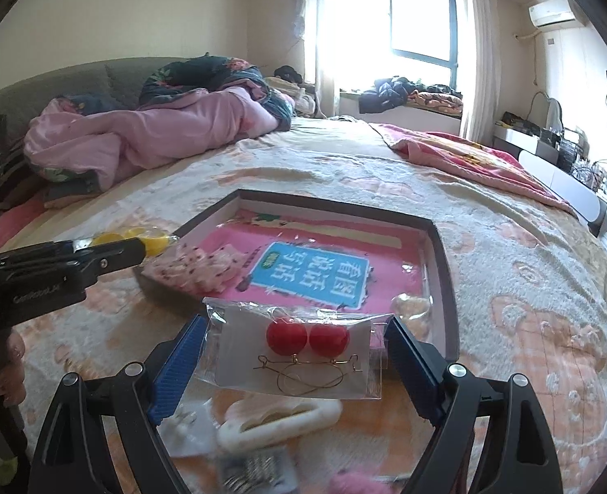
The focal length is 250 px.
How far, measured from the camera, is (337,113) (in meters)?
2.416

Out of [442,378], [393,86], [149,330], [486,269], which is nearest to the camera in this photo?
[442,378]

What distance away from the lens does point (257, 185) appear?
505mm

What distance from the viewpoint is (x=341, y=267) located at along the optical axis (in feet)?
0.916

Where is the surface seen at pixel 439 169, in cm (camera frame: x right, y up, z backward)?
(40.4, 22.8, -63.7)

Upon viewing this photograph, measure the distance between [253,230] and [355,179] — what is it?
0.290m

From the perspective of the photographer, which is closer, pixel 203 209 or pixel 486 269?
pixel 486 269

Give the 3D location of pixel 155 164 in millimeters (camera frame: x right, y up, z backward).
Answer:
(-457, 259, -650)

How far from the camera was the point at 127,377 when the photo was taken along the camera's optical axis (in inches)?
2.29

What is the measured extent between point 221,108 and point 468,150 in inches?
46.78

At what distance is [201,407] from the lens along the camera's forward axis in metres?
0.130

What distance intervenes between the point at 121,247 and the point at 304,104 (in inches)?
90.91

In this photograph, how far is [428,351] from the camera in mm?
82

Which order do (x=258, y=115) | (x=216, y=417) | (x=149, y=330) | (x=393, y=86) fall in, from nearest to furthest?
1. (x=216, y=417)
2. (x=149, y=330)
3. (x=258, y=115)
4. (x=393, y=86)

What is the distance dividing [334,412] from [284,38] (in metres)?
3.121

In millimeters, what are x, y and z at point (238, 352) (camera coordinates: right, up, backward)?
(-30, -49, -105)

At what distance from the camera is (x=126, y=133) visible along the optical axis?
552mm

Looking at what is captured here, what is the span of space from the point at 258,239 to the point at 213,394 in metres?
0.213

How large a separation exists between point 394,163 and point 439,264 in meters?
0.465

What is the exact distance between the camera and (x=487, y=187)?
23.09 inches

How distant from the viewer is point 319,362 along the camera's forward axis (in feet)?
0.334

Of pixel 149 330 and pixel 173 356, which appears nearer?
pixel 173 356

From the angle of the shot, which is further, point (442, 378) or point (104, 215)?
point (104, 215)
